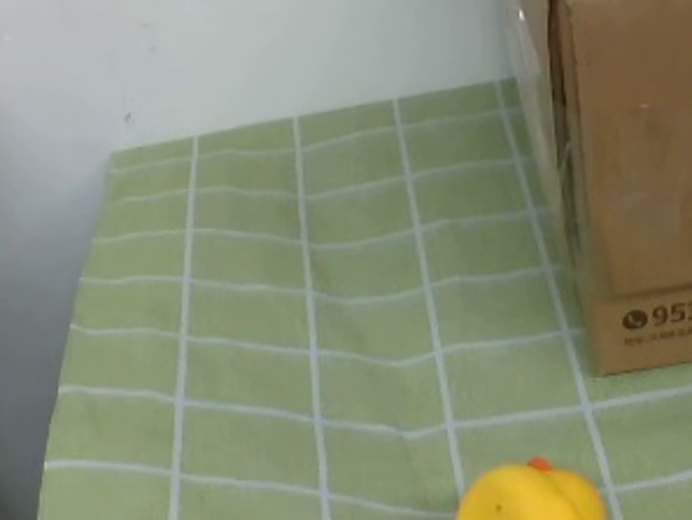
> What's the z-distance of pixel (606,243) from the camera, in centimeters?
49.7 centimeters
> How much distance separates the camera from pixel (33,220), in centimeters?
77.1 centimeters
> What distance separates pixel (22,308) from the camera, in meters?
0.806 meters
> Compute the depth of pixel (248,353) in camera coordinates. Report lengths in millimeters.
591 millimeters
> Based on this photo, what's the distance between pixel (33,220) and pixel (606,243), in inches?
14.9 inches
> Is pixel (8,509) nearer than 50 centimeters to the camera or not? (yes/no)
no
